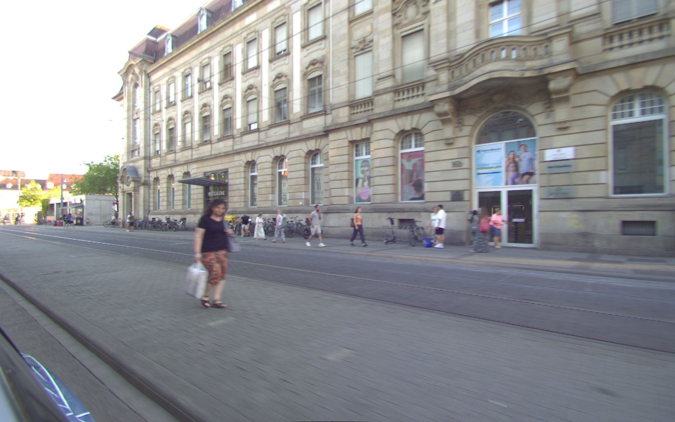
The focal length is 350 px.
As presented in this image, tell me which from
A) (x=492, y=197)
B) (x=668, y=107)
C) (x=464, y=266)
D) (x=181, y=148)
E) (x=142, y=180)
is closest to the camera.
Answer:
(x=464, y=266)

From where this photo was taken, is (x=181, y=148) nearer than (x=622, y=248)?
No

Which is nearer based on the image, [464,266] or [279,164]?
[464,266]

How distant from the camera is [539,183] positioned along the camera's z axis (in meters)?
13.8

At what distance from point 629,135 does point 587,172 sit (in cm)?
470

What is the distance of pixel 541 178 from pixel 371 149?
26.8ft

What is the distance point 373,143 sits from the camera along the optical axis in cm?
1848

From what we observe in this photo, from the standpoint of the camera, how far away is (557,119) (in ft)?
42.4

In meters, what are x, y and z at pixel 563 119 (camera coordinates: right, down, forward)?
(8.42, -3.22, 12.77)

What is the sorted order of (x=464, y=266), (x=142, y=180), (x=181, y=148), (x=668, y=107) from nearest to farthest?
(x=464, y=266) < (x=668, y=107) < (x=181, y=148) < (x=142, y=180)

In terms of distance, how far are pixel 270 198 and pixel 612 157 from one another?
1930 centimetres

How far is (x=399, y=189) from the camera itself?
17.9m

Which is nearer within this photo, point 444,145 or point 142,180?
point 444,145

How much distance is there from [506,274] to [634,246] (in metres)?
6.76

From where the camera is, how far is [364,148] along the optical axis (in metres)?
19.8

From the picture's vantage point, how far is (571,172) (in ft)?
42.0

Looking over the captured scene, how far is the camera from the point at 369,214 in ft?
60.0

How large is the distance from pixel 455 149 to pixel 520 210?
7751mm

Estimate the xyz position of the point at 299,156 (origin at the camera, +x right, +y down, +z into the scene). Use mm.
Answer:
(-2218, -3461, 23436)

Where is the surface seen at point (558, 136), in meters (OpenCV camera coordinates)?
(8.44, -2.65, 13.08)

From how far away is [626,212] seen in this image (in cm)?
1155

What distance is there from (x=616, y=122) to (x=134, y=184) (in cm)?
4166

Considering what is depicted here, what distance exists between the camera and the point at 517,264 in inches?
356
